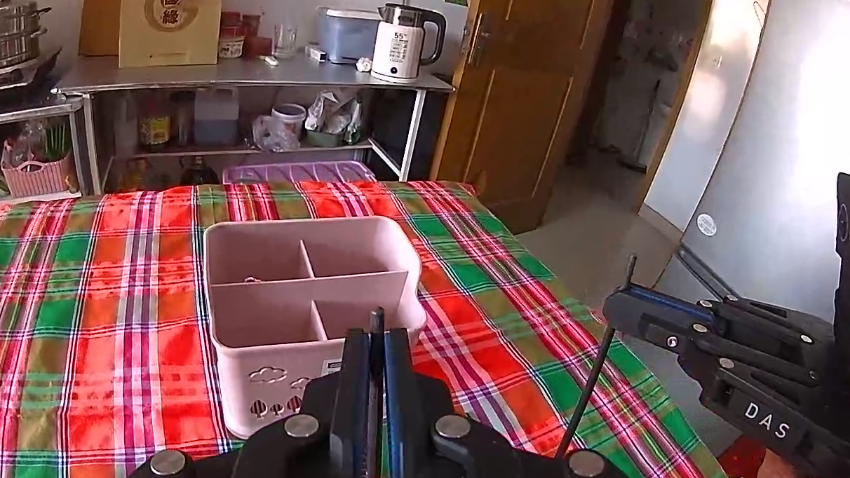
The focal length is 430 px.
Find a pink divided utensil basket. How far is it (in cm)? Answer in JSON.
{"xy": [308, 293], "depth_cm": 30.0}
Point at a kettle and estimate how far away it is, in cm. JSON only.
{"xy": [406, 41], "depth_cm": 119.3}
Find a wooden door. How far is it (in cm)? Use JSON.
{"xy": [546, 5], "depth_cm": 136.0}
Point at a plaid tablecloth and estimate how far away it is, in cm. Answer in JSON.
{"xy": [69, 370], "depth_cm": 30.1}
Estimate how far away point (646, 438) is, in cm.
34.1
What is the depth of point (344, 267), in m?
0.352
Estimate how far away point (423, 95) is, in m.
1.323
